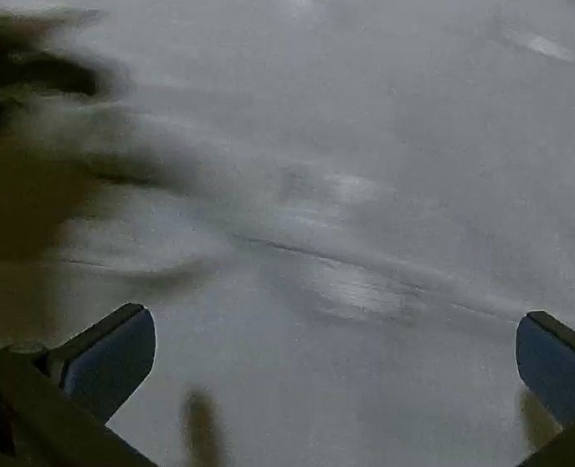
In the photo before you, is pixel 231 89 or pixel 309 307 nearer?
pixel 309 307

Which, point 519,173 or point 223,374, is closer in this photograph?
point 223,374

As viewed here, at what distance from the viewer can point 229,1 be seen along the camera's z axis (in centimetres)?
25.4

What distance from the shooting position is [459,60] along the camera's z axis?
23.1 cm

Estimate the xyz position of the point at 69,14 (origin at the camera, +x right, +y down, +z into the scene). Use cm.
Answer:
(-10.0, -9.5, 25.7)

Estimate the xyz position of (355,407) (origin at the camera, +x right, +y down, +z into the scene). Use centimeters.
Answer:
(1.8, 4.8, 16.8)

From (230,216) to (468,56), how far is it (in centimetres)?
11.5

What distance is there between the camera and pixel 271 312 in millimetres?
182

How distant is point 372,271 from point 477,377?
4.5 centimetres

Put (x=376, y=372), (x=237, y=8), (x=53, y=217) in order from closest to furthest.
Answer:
(x=376, y=372), (x=53, y=217), (x=237, y=8)

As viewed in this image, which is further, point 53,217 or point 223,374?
point 53,217

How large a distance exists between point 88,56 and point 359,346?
0.520 ft

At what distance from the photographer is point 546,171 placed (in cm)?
20.5

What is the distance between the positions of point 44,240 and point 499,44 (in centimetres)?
18.9

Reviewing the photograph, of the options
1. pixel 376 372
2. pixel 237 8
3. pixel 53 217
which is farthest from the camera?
pixel 237 8

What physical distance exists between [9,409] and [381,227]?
0.453ft

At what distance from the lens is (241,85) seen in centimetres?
22.7

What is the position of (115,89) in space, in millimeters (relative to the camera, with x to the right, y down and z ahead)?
(-67, -54, 230)

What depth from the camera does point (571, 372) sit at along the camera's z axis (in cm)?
11.0

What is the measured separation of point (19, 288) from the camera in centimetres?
18.8

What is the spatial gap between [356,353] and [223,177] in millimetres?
72

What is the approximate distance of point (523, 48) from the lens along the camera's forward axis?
9.27 inches

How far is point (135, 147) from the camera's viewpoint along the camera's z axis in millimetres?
215
